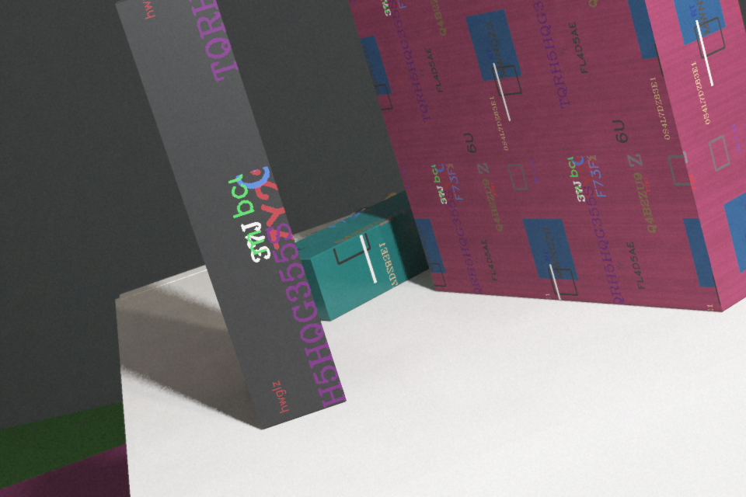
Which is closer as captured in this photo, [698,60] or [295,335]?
[698,60]

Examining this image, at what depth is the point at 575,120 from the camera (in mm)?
557

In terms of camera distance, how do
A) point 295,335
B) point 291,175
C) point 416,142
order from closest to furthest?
point 295,335, point 416,142, point 291,175

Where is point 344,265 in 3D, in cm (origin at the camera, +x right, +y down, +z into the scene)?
(-1.5, 0.9, 70.0)

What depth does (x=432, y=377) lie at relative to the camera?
1.842ft

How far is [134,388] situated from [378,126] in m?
3.099

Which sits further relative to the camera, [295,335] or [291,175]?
[291,175]

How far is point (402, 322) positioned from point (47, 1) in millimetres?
3417

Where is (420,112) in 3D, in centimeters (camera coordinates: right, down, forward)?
(2.4, -6.8, 64.0)

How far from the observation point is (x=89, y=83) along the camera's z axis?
3882 millimetres

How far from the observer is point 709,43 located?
523 millimetres

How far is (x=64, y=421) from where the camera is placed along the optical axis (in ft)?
13.662

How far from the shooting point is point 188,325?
0.779 meters

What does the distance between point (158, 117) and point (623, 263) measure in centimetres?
21.1

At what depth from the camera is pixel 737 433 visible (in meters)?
0.468

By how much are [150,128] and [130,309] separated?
3.086 metres

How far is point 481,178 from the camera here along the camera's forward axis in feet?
2.041
